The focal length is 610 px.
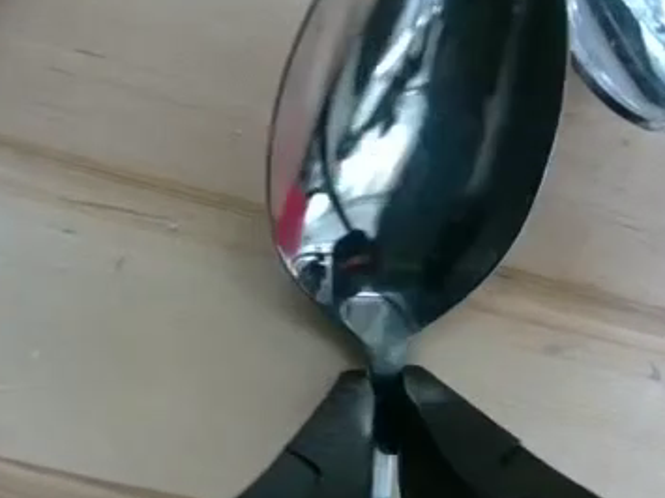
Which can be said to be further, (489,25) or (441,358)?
(441,358)

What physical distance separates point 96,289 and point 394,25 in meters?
0.063

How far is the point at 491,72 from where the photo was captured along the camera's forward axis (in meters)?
0.089

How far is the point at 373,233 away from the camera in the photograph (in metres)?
0.094

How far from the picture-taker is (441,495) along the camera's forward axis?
0.069 meters

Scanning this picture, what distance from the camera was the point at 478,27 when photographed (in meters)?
0.087

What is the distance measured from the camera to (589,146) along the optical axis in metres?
0.104

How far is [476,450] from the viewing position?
73mm

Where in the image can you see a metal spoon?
(414, 124)

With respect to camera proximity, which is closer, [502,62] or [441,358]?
[502,62]

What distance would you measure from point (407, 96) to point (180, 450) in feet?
0.236

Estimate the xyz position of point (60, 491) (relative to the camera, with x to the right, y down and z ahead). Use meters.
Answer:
(-0.049, 0.044, 0.106)

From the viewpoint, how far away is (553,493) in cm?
6.2

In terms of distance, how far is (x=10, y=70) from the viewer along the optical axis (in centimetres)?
9.3

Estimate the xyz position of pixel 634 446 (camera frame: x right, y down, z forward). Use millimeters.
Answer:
(59, 38, 116)

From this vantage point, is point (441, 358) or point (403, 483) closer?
point (403, 483)

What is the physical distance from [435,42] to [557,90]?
0.019m
